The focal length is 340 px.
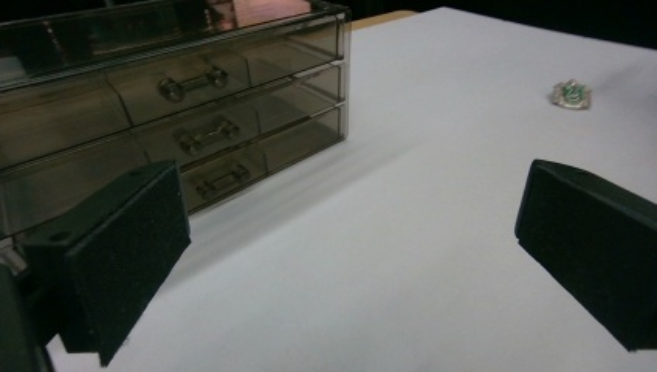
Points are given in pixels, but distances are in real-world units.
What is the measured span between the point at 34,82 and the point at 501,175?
284 millimetres

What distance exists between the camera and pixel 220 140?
213 mm

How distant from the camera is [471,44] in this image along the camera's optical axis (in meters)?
0.50

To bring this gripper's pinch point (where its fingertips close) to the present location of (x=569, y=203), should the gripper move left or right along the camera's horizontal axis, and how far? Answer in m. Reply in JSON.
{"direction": "right", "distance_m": 0.043}

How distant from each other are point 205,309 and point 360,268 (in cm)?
8.6

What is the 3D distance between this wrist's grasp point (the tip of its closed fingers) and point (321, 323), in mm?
89

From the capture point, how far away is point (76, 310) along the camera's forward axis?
5.5 centimetres

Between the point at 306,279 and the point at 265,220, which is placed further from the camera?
the point at 265,220

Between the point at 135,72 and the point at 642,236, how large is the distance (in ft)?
0.65

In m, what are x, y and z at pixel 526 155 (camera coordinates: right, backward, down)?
(0.163, -0.277, -0.025)

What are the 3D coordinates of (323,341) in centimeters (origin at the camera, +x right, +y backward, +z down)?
(-0.3, -16.1, 7.5)

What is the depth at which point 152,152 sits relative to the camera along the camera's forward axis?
19.0 cm

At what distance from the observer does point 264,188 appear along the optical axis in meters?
0.25

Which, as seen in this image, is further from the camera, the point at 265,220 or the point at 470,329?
the point at 265,220

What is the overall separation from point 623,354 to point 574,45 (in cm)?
47.8

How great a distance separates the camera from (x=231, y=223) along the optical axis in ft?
0.73

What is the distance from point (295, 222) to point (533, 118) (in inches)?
10.13

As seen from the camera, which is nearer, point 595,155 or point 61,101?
point 61,101

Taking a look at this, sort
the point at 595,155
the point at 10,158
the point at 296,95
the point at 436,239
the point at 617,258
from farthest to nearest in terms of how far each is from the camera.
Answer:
the point at 595,155 > the point at 296,95 > the point at 436,239 > the point at 10,158 > the point at 617,258

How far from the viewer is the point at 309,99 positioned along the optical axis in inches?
9.78

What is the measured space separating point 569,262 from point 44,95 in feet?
0.67

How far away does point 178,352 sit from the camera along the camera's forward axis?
15.8 centimetres

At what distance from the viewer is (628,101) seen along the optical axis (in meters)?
0.34

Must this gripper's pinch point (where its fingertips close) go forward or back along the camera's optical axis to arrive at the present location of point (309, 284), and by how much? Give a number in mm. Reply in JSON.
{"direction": "forward", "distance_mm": 74}

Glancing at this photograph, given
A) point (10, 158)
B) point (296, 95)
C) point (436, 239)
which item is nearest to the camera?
point (10, 158)

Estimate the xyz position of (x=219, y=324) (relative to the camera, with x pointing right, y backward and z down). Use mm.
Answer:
(-55, -169, 70)

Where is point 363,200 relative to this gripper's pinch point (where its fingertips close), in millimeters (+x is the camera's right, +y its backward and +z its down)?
(15, -126, 8)
